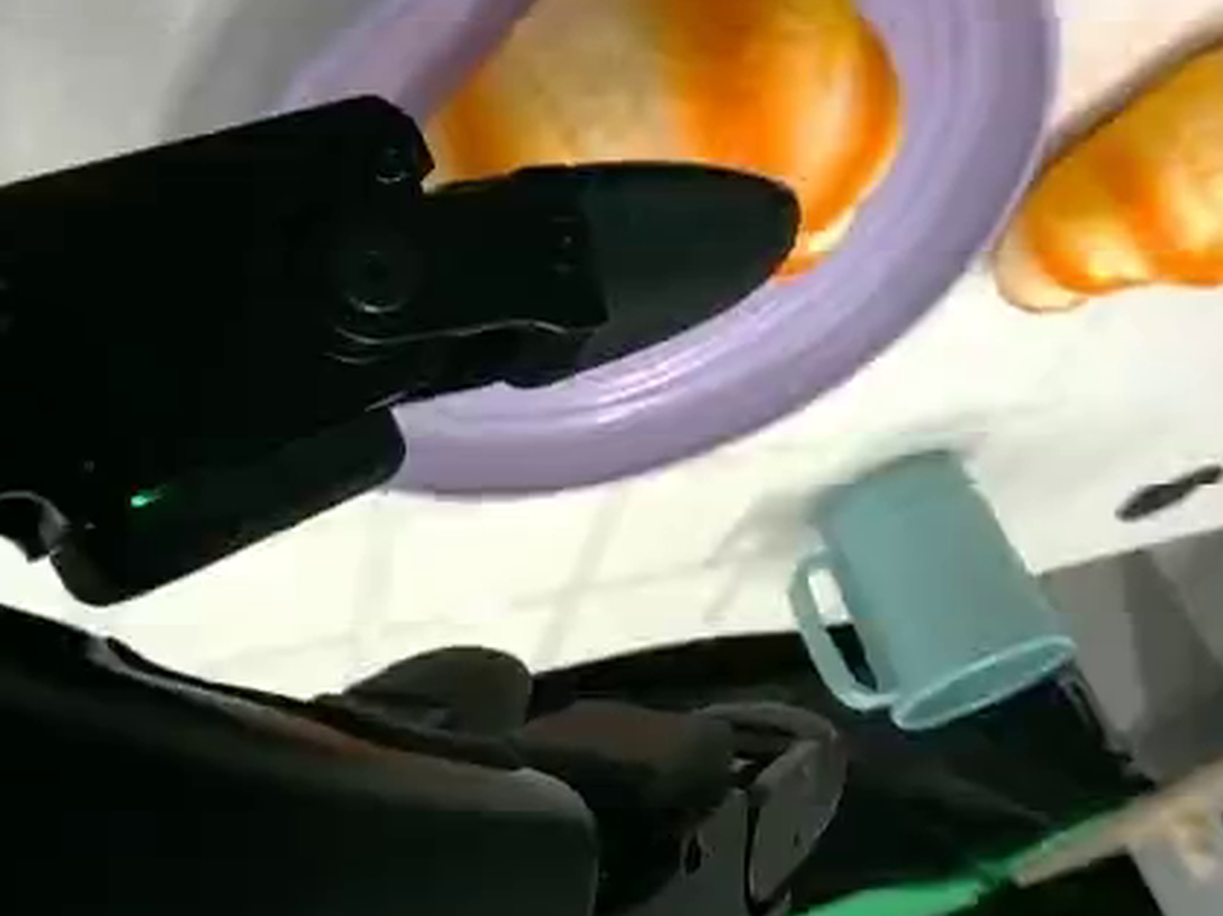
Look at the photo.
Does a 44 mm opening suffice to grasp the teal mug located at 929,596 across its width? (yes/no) no
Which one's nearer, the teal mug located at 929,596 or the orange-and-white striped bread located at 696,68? the orange-and-white striped bread
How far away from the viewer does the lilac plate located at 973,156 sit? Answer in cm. around 28.2 cm
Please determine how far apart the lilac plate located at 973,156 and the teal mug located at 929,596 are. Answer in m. around 0.201 m
